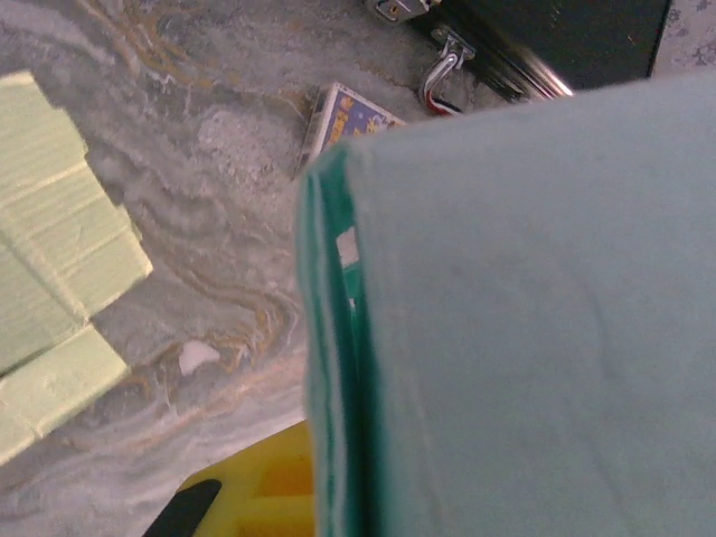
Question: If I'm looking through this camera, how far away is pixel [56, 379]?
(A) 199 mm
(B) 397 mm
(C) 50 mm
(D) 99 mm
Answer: A

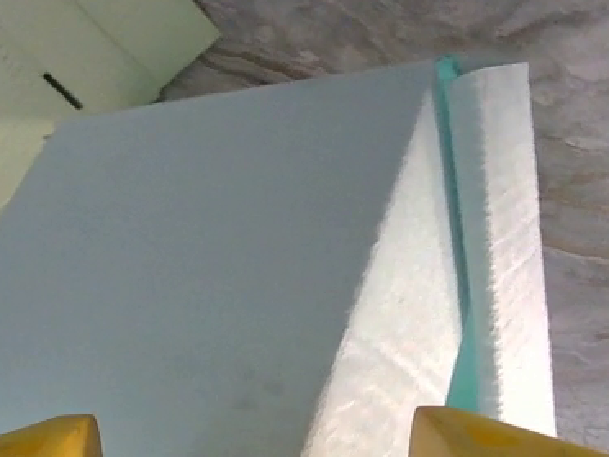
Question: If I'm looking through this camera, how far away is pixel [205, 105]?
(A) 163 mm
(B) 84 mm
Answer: A

